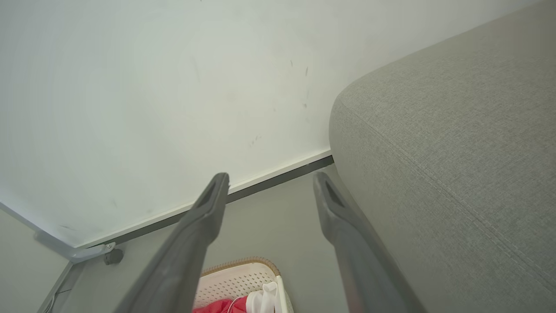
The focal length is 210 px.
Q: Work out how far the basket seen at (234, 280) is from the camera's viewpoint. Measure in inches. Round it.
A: Close to 19 inches.
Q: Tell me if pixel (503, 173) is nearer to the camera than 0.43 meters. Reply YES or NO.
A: YES
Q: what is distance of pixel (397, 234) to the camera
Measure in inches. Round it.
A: Roughly 12 inches.
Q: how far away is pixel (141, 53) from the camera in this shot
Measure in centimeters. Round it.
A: It's roughly 50 centimeters from the lens.
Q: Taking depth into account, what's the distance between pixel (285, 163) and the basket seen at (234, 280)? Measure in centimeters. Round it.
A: My estimate is 40 centimeters.
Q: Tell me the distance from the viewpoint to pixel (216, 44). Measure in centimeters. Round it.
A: Approximately 51 centimeters.
